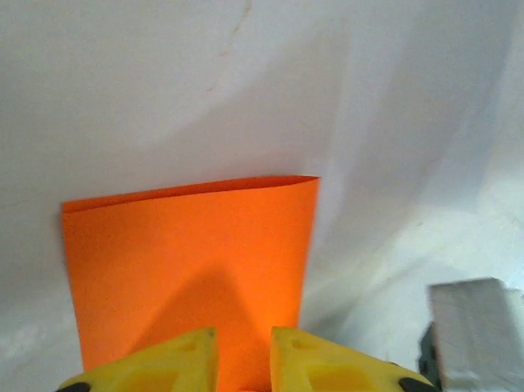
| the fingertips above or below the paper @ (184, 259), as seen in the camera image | Below. |
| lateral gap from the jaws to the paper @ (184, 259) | Left: 2.2 cm. |
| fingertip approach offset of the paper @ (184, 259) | 4.1 cm. |
